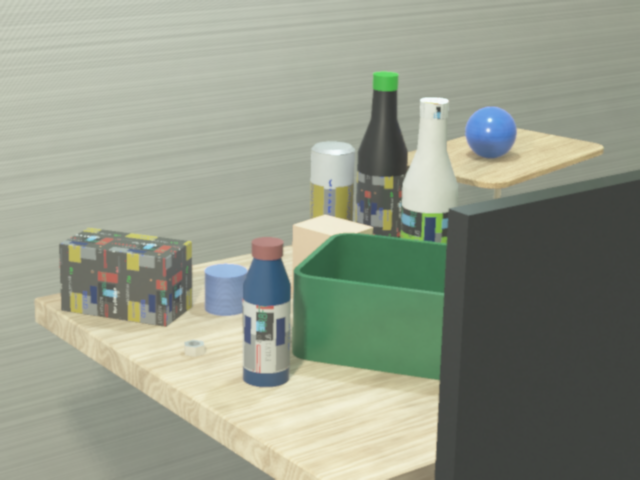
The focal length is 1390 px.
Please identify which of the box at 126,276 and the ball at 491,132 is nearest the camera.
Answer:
The box, it seems.
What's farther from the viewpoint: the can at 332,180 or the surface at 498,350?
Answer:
The can at 332,180 is deeper.
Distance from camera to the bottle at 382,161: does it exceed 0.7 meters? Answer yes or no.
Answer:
Yes.
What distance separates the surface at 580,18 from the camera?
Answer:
I'd say 2.48 meters.
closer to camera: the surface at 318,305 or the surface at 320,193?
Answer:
The surface at 318,305, by the look of it.
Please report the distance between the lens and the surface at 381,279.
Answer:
That's 1.51 meters.
